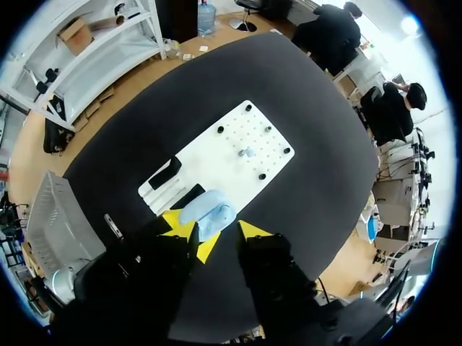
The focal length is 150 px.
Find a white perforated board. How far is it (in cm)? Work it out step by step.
Position in the image: (212, 163)
Opposite edges: (192, 142), (245, 206)
Size in pixels = sqrt((245 - 192)^2 + (206 - 142)^2) = 83 px
True size: about 15.9 cm
Depth = focal length * true size / size in pixels = 150 * 15.9 / 83 = 28.7 cm
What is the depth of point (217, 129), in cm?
28.5
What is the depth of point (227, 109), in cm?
30.8
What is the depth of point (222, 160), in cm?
28.6
